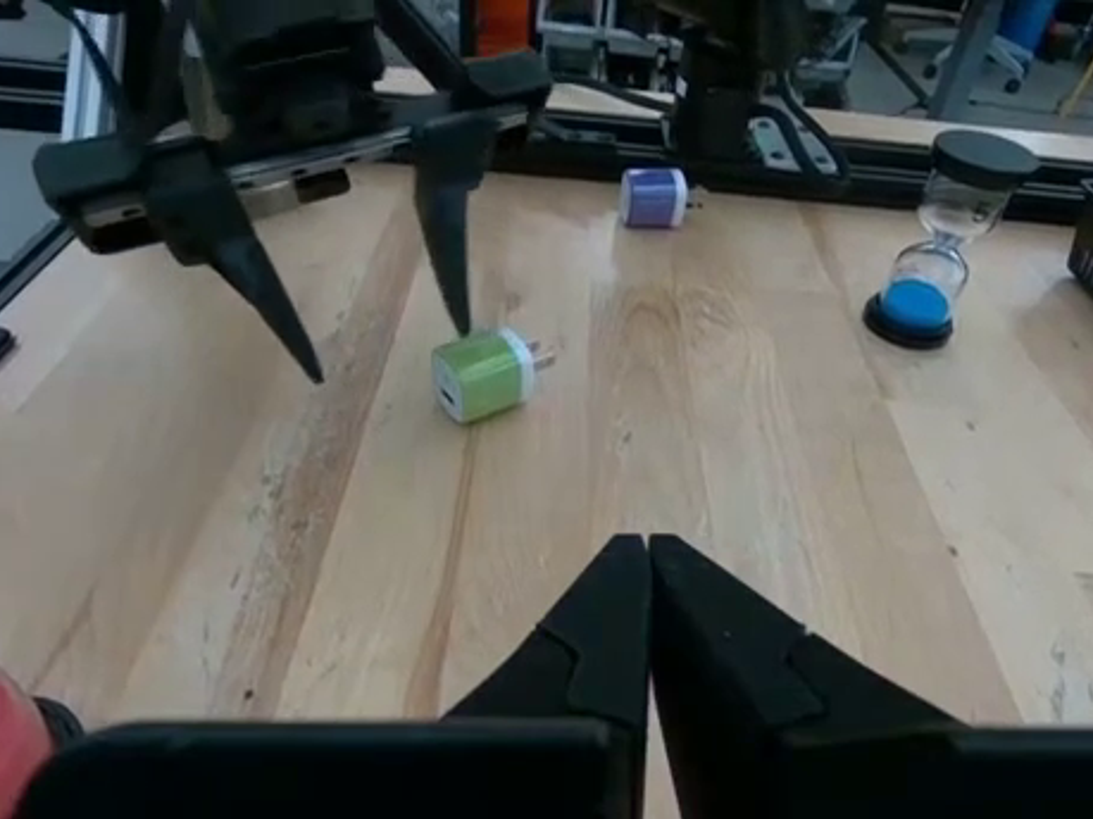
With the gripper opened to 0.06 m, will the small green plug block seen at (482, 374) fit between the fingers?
Yes.
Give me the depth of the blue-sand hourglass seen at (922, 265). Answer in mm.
I'd say 393 mm.
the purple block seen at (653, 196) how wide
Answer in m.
0.039 m
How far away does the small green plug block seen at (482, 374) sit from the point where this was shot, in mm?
318 mm, roughly.
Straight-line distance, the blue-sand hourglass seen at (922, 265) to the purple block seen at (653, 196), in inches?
Roughly 6.1 in.
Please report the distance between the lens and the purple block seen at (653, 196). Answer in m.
Roughly 0.457 m.
